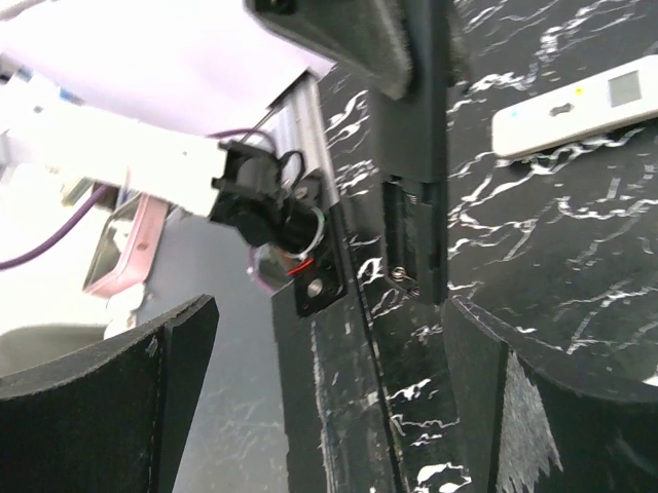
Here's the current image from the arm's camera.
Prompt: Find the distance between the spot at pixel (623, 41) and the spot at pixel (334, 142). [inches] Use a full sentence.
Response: Between the spot at pixel (623, 41) and the spot at pixel (334, 142), the distance is 13.4in.

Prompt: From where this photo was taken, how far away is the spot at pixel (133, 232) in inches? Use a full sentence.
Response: Along the camera's viewing axis, the spot at pixel (133, 232) is 33.5in out.

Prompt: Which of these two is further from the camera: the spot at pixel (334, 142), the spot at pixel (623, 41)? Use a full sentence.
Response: Seen from the camera, of the spot at pixel (334, 142) and the spot at pixel (623, 41) the further one is the spot at pixel (334, 142).

